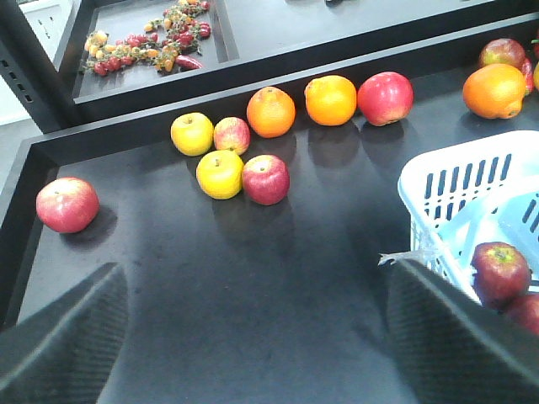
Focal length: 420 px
Input: How far in front of the end effector tip, along its axis, is the basket at (472,208) (centimeters)?
Output: 23
Input: Looking at this frame, should the TCP go left to align with the basket at (472,208)? Write 1 for yes and 0 for no.
Output: 0
